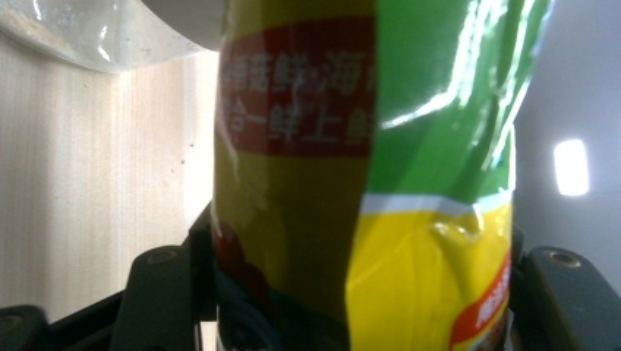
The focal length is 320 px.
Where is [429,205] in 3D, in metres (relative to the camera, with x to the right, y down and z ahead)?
(0.020, 0.005, 0.054)

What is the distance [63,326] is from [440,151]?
0.263ft

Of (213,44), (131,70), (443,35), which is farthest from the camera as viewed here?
(131,70)

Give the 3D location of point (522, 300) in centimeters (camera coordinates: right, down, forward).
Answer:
(4.8, 2.8, 7.1)

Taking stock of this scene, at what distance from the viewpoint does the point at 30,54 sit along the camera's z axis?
5.17 inches

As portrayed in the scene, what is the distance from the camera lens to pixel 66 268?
0.141 metres

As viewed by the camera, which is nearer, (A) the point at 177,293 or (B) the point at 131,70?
(A) the point at 177,293

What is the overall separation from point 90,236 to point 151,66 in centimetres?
10.5

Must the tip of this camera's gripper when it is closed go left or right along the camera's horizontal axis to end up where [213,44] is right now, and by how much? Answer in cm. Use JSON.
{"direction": "left", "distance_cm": 4.6}

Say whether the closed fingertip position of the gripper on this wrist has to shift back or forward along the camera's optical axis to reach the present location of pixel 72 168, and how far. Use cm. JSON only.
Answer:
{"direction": "forward", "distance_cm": 3.3}

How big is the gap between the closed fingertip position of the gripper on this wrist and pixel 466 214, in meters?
0.060

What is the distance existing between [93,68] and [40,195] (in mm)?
67

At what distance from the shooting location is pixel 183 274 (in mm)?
69

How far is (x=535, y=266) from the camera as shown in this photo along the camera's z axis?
6.9cm

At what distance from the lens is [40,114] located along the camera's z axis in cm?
13.4

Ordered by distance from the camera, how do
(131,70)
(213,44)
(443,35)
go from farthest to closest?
(131,70)
(213,44)
(443,35)

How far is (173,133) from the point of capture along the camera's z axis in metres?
0.210

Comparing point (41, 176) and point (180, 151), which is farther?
point (180, 151)

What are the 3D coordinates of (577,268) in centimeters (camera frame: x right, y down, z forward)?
(5.8, 2.0, 6.8)

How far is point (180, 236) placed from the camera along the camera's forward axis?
212 mm

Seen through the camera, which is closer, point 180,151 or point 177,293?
point 177,293

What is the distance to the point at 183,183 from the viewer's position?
0.712 ft

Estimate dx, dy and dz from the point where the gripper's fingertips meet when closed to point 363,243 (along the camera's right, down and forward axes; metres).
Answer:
(0.000, 0.005, -0.060)

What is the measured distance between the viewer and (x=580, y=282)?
0.209 ft

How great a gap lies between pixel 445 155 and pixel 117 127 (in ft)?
0.567

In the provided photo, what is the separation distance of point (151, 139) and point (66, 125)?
0.050 m
